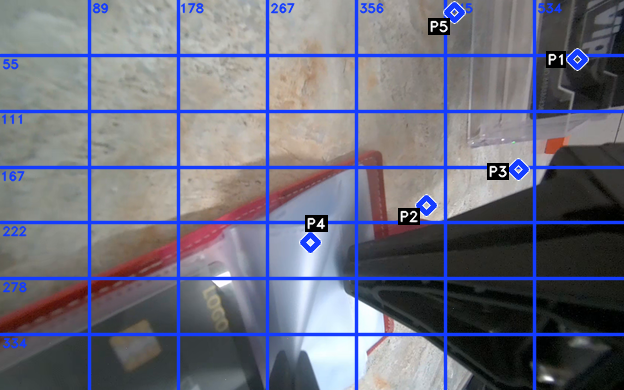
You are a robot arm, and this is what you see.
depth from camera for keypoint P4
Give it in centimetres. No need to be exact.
9 cm
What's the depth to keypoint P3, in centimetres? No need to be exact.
30 cm
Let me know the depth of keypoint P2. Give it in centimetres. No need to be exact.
17 cm
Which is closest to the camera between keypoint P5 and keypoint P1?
keypoint P5
